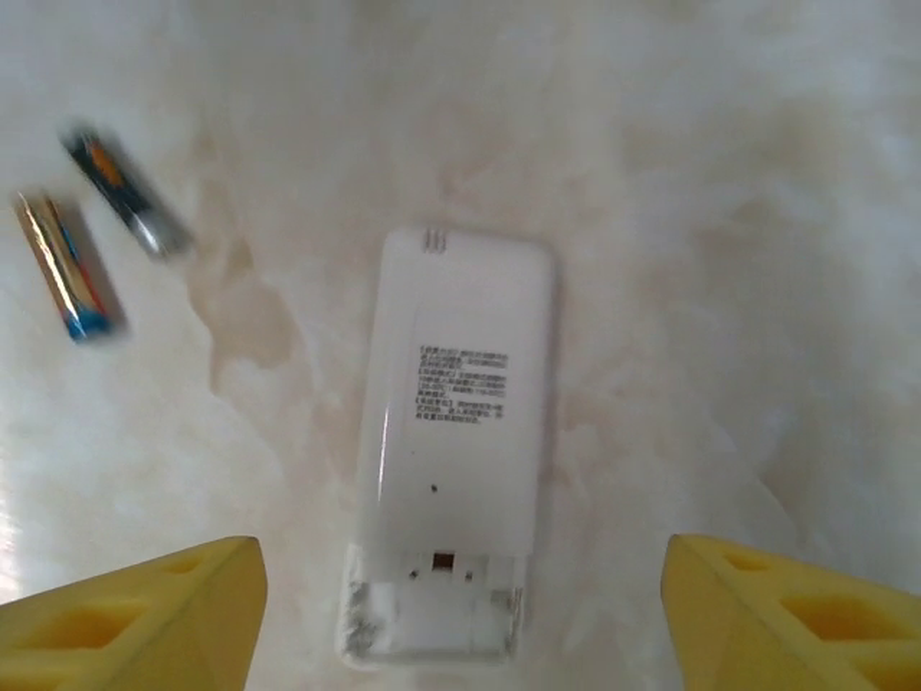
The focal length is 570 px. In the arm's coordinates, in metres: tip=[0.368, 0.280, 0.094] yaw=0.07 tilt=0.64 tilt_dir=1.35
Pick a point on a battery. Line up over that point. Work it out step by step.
Battery: at (49, 238)
Going straight down, the gripper lands at: (412, 516)
Error right in the picture ≈ -0.101 m
Error up in the picture ≈ 0.076 m
Picture right, in the arm's axes = (cos(yaw), sin(yaw)) = (cos(0.07), sin(0.07)) = (0.998, 0.070)
Picture up, in the arm's axes = (-sin(yaw), cos(yaw)) = (-0.070, 0.998)
Move = error right × picture right + error up × picture up = -0.101 × (0.998, 0.070) + 0.076 × (-0.070, 0.998) = (-0.106, 0.069) m
Target = tip + move = (0.368, 0.280) + (-0.106, 0.069) = (0.262, 0.349) m
Distance to move = √((-0.106)² + 0.069²) = 0.126 m
Lined up before moving (within 0.02 m)? 0.126 ≥ 0.02, so no
